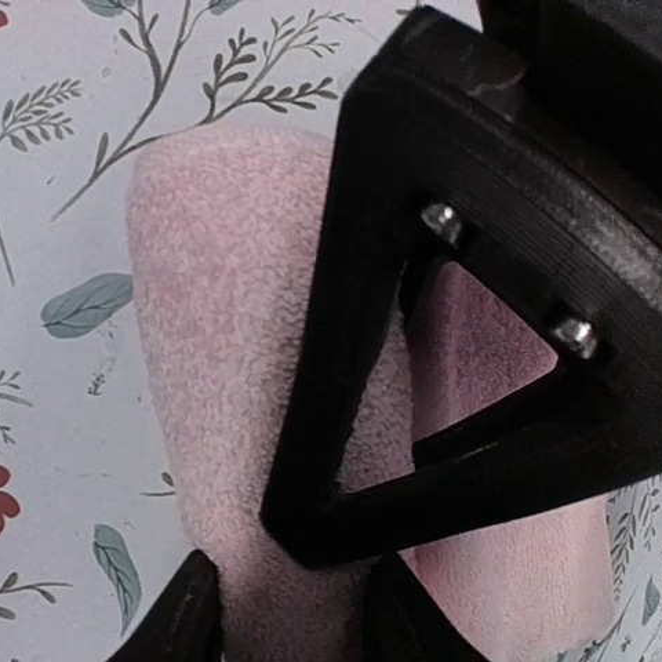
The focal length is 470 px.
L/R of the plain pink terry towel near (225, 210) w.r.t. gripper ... Left.
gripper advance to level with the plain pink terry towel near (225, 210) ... 3 centimeters.
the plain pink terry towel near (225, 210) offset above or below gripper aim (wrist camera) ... Up by 7 centimeters.
